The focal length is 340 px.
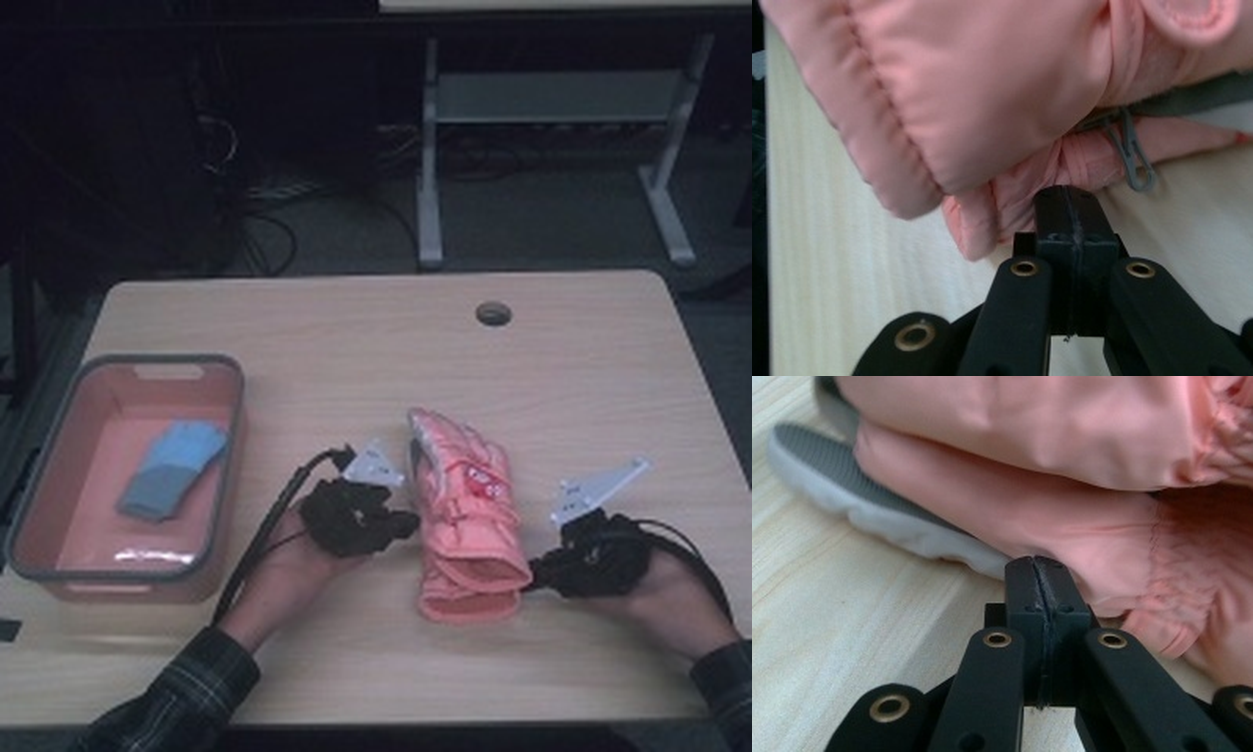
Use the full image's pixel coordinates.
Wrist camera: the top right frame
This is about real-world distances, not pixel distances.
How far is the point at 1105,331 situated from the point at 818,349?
0.14 metres

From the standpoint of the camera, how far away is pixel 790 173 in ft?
0.68

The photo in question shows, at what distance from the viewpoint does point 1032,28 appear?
0.09 m

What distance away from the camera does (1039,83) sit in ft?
0.32

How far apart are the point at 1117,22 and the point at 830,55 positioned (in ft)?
0.24

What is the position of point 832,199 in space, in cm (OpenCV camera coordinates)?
(-9.1, 0.6, 19.0)

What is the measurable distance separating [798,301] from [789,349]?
0.068 ft

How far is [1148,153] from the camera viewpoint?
0.14 meters

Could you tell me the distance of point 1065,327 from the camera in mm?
80

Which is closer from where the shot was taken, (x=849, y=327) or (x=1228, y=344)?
(x=1228, y=344)

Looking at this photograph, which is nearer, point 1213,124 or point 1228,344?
point 1228,344

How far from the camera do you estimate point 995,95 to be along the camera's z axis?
95 mm

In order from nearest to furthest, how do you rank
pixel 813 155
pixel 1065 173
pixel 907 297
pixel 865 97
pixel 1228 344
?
pixel 1228 344 < pixel 865 97 < pixel 1065 173 < pixel 907 297 < pixel 813 155

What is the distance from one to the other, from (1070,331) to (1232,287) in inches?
3.73

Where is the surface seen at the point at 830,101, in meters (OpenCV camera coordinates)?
(-0.036, -0.018, 0.074)

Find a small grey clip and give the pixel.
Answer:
(1134, 153)

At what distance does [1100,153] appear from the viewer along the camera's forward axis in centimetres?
13.8

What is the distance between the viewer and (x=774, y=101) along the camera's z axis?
24.2 cm
